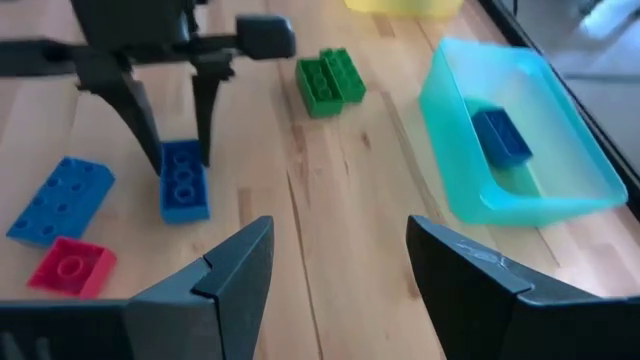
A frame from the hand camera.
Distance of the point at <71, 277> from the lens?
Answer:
around 19.4 cm
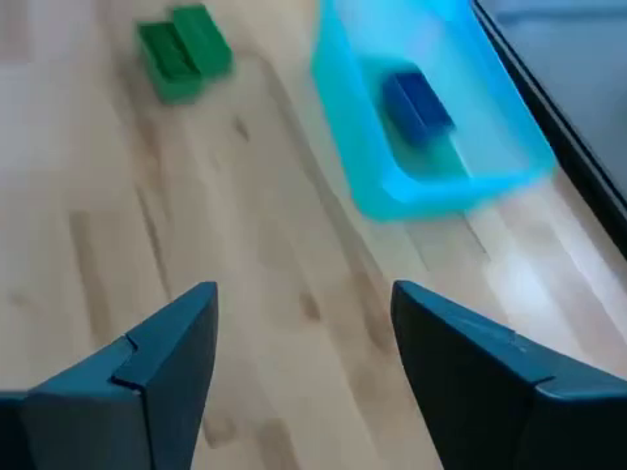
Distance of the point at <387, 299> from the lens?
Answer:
around 28.8 cm
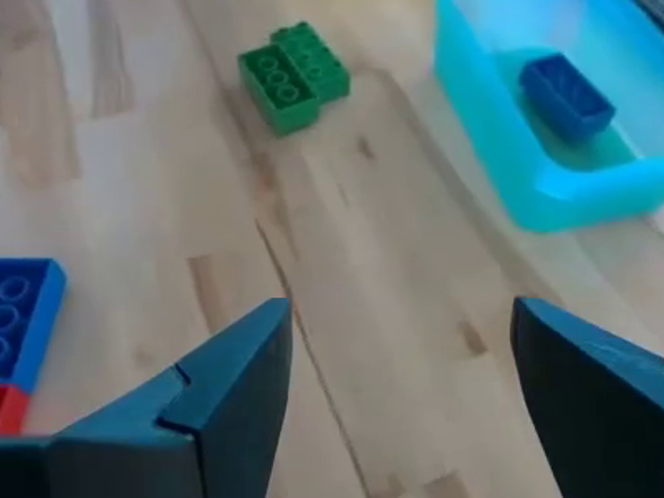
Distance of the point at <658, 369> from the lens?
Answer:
around 7.3 cm
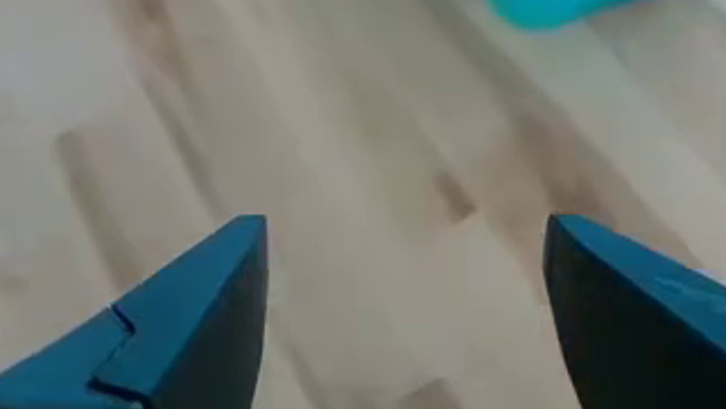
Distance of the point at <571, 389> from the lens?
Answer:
around 26.0 cm
